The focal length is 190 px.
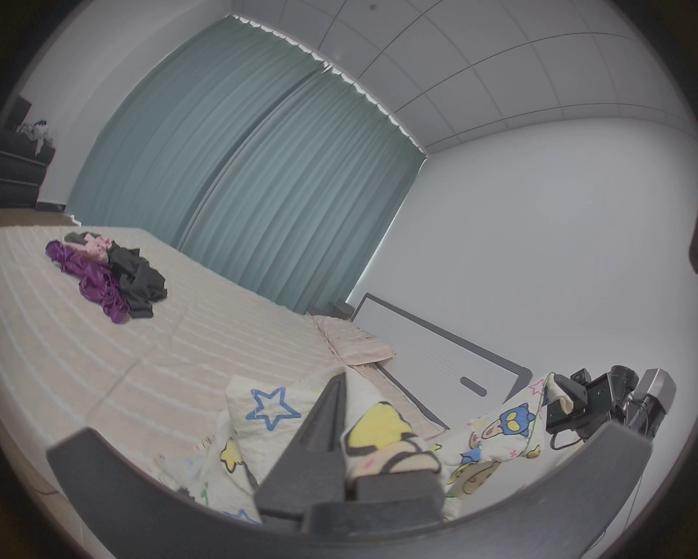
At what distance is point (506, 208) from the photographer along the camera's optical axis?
3.308 feet

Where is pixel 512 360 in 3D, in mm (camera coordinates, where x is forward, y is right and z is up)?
(658, 767, -379)

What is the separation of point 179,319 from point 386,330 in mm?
1265

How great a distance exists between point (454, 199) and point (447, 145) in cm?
107.6

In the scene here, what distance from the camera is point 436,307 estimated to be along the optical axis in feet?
3.81

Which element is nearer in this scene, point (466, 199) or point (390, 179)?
point (466, 199)

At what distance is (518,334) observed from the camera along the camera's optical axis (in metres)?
0.69

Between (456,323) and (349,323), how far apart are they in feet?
3.01

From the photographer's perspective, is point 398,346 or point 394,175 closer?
point 398,346

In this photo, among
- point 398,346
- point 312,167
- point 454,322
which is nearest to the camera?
point 454,322

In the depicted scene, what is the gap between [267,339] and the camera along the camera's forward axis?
815 mm

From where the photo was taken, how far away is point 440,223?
58.54 inches

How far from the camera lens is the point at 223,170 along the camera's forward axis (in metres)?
1.31

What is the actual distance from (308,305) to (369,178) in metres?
1.54

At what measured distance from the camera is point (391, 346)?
126.7cm

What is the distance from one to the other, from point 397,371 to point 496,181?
1623 mm

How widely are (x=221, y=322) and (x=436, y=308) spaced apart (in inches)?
47.50

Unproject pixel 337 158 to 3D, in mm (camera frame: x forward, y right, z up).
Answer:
(1744, -98, 1242)

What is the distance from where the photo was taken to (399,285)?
1549mm

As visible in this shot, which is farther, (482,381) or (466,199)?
(466,199)

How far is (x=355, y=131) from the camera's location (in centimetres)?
175.4

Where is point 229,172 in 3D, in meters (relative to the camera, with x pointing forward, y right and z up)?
(1.347, -1.030, 0.932)

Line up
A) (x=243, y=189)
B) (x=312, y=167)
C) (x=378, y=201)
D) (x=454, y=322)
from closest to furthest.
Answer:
(x=454, y=322), (x=243, y=189), (x=312, y=167), (x=378, y=201)
